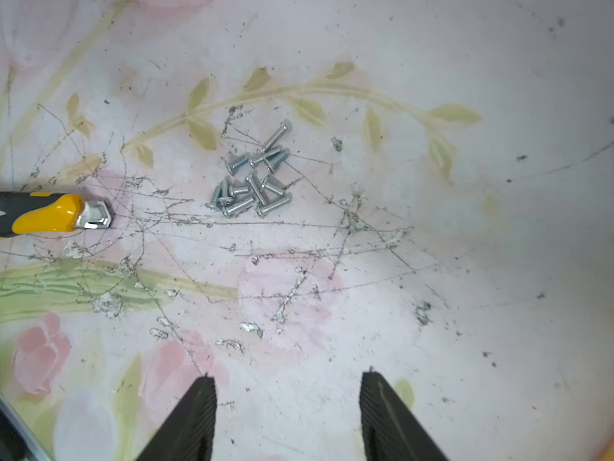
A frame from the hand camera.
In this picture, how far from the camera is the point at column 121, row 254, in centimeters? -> About 22 centimeters.
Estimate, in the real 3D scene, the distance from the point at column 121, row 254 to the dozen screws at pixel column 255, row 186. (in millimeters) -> About 120 millimeters.
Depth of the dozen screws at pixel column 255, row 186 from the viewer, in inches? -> About 8 inches.
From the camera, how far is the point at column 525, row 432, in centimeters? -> About 18 centimeters.
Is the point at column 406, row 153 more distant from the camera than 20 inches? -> No.
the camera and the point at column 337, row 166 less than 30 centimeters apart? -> Yes.
